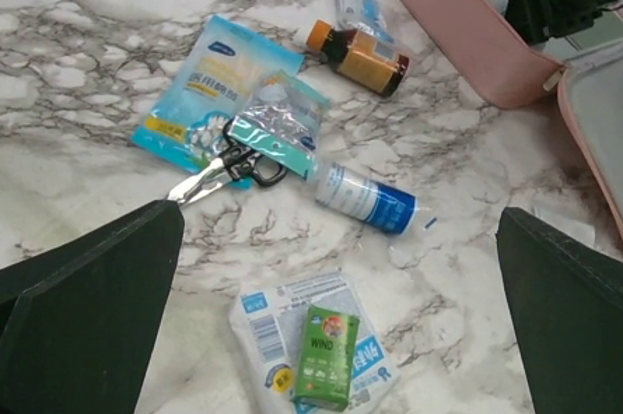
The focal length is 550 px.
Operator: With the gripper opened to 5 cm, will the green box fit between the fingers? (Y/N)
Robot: Y
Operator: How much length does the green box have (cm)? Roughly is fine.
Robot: 6
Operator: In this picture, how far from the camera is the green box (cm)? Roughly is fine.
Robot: 35
